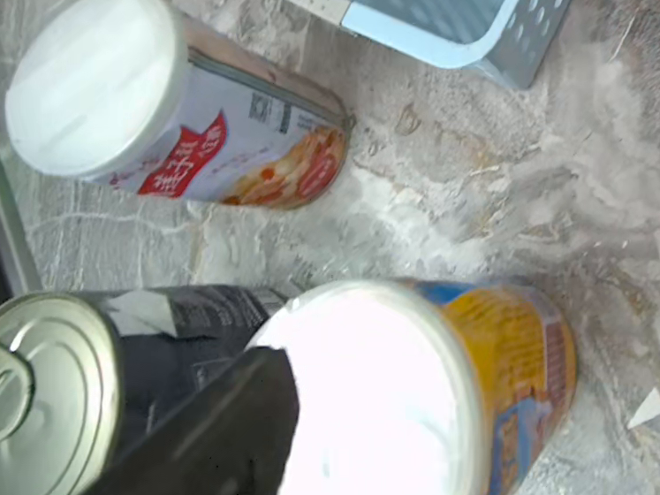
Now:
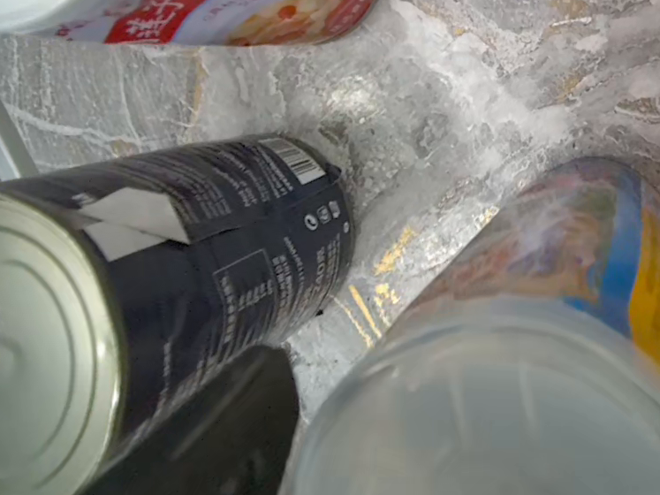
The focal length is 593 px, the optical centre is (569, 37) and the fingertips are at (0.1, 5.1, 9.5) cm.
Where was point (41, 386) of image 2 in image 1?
[59, 436]
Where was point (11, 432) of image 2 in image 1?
[28, 479]
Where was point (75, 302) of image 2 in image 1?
[94, 369]
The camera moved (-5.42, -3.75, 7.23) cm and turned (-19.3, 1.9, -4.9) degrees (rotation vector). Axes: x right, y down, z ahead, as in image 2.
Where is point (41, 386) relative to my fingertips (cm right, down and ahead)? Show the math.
Same point in image 1: (59, 436)
Lens distortion: small
Without the rotation = (59, 436) rotated by (19.3, -1.9, 4.9) degrees = (76, 160)
Parallax in y = 160 - 386 = -226 px
Pixels from centre = 160 - 37 = 123 px
Depth = (focal length × move down - pixels from centre × move ahead) / parallax = (593 × (-3.75) - 123 × 7.23) / (-226) = (-2223.75 - 889.29) / (-226) = -3113.04 / (-226) = 13.8 cm
Right of the camera ≈ -12.3 cm
Down from the camera ≈ 7.6 cm
Offset = (right, down, depth) - fingertips = (-12.3, 7.6, 13.8) - (0.1, 5.1, 9.5) = (-12.4, 2.5, 4.3) cm
Between the fingers? no
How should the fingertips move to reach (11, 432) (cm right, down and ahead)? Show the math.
Same point in image 1: (28, 479)
Lens distortion: small
Without the rotation = (28, 479) rotated by (19.3, -1.9, 4.9) degrees = (55, 191)
Parallax in y = 191 - 432 = -241 px
Pixels from centre = 191 - 37 = 154 px
Depth = (focal length × move down - pixels from centre × move ahead) / parallax = (593 × (-3.75) - 154 × 7.23) / (-241) = (-2223.75 - 1113.42) / (-241) = -3337.17 / (-241) = 13.8 cm
Right of the camera ≈ -13.0 cm
Down from the camera ≈ 8.6 cm
Offset = (right, down, depth) - fingertips = (-13.0, 8.6, 13.8) - (0.1, 5.1, 9.5) = (-13.1, 3.5, 4.3) cm
Between the fingers? no
